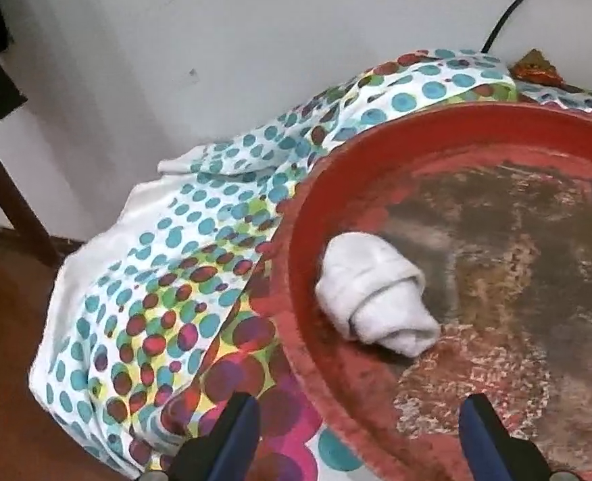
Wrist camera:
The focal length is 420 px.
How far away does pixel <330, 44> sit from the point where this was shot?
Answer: Approx. 51.4 cm
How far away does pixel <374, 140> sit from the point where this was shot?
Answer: Approx. 29.1 cm
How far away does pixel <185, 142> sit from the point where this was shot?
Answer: Approx. 75.3 cm
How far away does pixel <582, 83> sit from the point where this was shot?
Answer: Approx. 39.1 cm
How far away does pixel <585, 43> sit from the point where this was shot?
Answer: Approx. 35.8 cm
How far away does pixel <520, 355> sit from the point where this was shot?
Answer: Approx. 18.2 cm
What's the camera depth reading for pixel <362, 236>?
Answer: Approx. 21.5 cm
